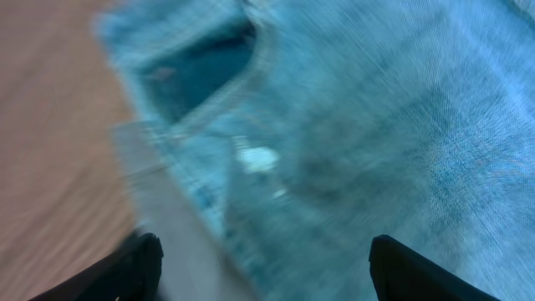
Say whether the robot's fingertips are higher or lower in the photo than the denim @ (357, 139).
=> Lower
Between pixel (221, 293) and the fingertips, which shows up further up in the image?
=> The fingertips
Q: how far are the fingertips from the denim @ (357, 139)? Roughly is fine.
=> Around 10 centimeters
